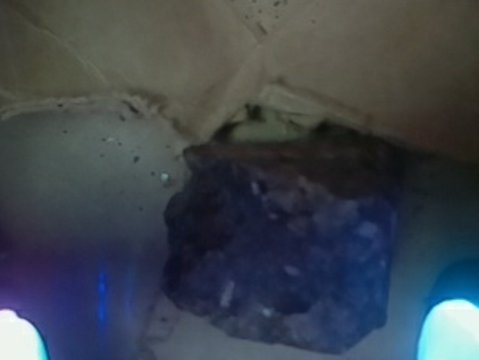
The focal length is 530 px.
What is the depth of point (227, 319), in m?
0.075
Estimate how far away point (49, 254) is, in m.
0.097
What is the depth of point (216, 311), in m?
0.075
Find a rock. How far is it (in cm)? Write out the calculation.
Position in the image: (281, 229)
Opposite edges: (267, 340), (290, 144)
Size in pixels = sqrt((290 - 267)^2 + (340 - 144)^2) = 197 px
True size: about 2.9 cm
Depth = focal length * true size / size in pixels = 530 * 2.9 / 197 = 7.8 cm
